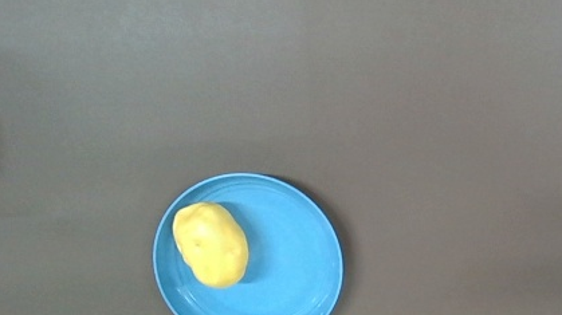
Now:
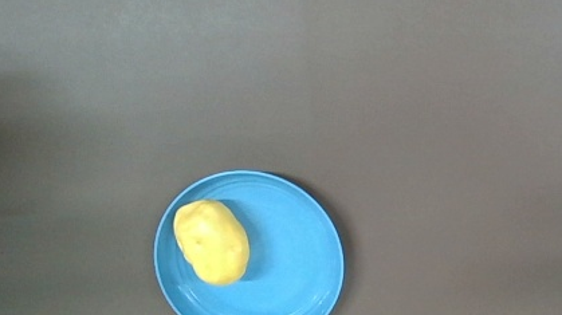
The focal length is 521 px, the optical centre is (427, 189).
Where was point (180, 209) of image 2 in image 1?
[179, 212]
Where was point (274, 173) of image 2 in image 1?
[273, 176]
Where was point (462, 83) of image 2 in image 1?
[461, 86]
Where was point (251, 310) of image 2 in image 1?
[250, 312]
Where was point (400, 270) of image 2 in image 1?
[399, 272]
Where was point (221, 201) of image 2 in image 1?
[221, 204]
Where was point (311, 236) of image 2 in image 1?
[311, 238]
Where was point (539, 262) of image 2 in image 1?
[538, 265]
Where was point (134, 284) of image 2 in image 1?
[133, 286]
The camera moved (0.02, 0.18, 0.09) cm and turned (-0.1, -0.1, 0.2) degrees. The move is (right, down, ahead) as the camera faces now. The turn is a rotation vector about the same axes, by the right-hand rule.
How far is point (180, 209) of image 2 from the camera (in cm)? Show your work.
Match in image 1: (179, 212)
Lens distortion: small
Corrected for the turn = (179, 212) rotated by (0.1, 0.1, -0.2) degrees = (180, 212)
Disparity in y = 212 − 209 = 3 px, too small to triangulate
Depth by eye ≈ 51.5 cm
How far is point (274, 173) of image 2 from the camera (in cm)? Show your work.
Match in image 1: (273, 176)
Lens distortion: small
Corrected for the turn = (273, 176) rotated by (0.1, 0.1, -0.2) degrees = (274, 176)
Disparity in y = 176 − 173 = 3 px, too small to triangulate
Depth by eye ≈ 54.5 cm
